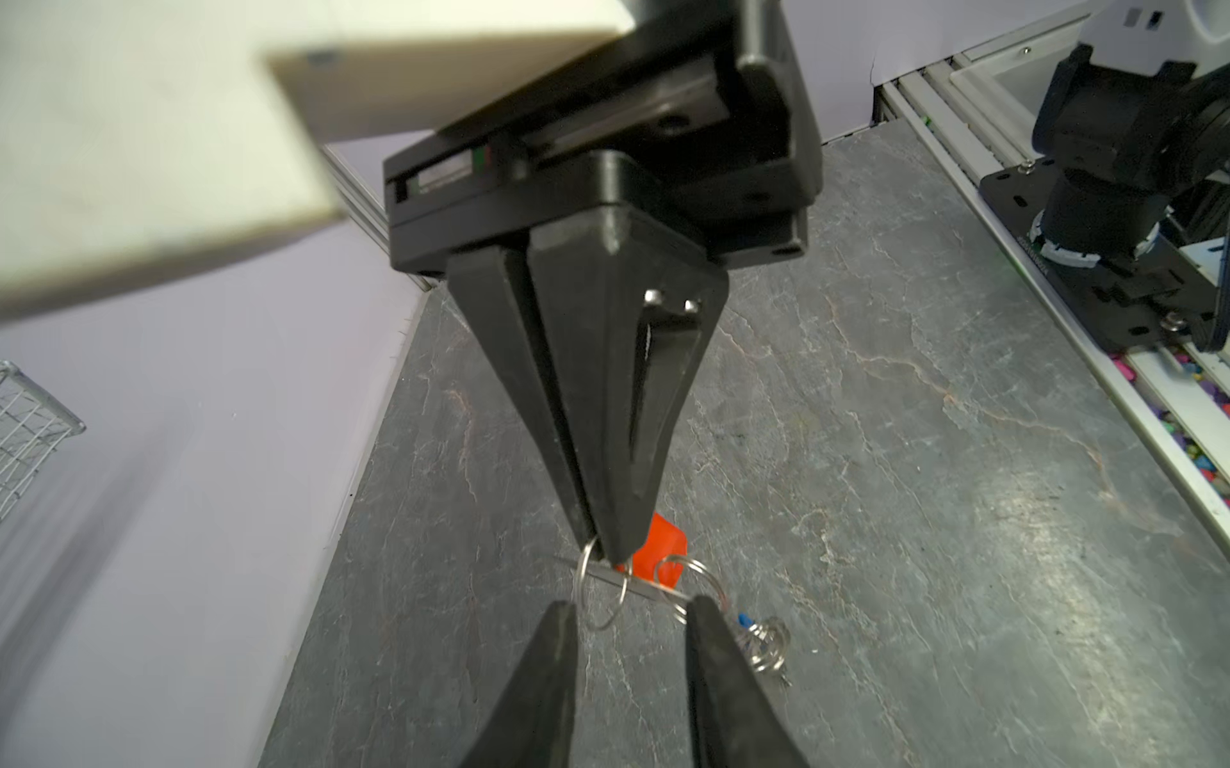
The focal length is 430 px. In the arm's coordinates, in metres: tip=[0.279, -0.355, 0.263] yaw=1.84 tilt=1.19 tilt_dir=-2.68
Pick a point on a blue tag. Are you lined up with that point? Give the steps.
Blue tag: pixel (744, 622)
Where the gripper would land if lowered vertically: (781, 708)
Error right in the image: about -0.013 m
Error up in the image: about 0.044 m
Image right, in the arm's axes = (cos(yaw), sin(yaw)) = (cos(1.84), sin(1.84)) = (-0.266, 0.964)
Image up, in the arm's axes = (-sin(yaw), cos(yaw)) = (-0.964, -0.266)
Move = error right * image right + error up * image up = -0.013 * (-0.266, 0.964) + 0.044 * (-0.964, -0.266) = (-0.039, -0.024) m
Goal = tip + move = (0.279, -0.355) + (-0.039, -0.024) = (0.240, -0.379) m
Distance to move = sqrt((-0.039)^2 + (-0.024)^2) = 0.046 m
Lined up (within 0.02 m)? 0.046 >= 0.02, so no
